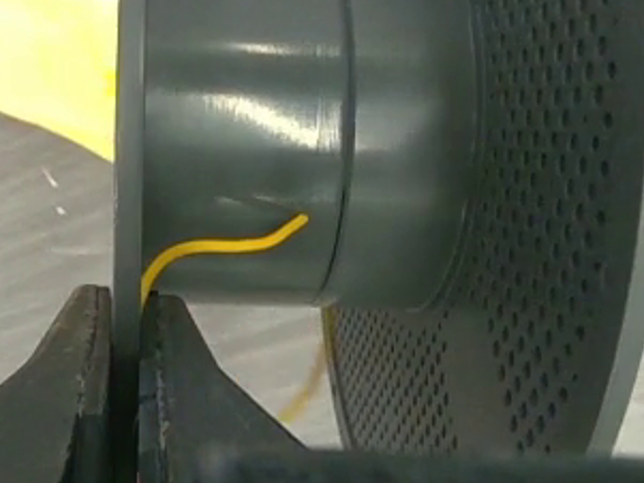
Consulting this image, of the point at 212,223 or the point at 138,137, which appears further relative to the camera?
the point at 212,223

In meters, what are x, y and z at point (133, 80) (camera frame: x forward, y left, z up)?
(0.113, 0.024, 0.020)

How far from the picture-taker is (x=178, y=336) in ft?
0.386

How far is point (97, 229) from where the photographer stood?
434 millimetres

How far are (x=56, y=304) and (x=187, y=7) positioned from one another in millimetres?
301

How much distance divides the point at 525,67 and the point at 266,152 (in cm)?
4.5

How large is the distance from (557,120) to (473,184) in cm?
3.0

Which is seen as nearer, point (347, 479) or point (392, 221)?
point (347, 479)

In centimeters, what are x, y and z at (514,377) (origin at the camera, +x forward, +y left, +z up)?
(15.5, -2.9, -2.1)

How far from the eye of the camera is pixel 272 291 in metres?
0.181

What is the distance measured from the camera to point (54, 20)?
411 millimetres

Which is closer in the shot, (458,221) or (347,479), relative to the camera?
(347,479)

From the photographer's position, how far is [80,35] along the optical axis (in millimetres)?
408

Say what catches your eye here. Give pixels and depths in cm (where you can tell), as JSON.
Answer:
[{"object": "thin yellow-orange cable", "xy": [225, 246]}, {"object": "black spool", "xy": [300, 125], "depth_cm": 16.6}]

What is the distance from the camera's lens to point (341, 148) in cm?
16.8

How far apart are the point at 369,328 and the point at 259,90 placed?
70 mm

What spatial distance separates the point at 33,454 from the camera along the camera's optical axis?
79 mm

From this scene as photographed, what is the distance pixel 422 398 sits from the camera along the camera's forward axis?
0.188 meters
